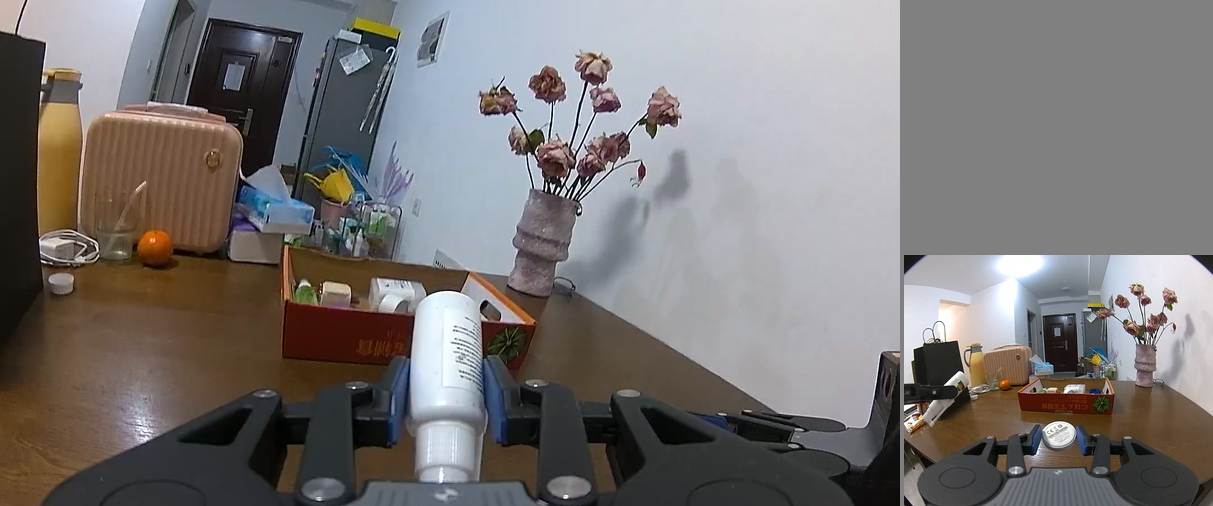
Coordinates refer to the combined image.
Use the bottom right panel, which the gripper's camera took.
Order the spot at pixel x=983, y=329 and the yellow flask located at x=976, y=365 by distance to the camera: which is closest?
The yellow flask located at x=976, y=365.
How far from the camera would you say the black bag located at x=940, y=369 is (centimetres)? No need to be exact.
Roughly 46 cm.
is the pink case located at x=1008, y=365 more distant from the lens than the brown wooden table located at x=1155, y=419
Yes.
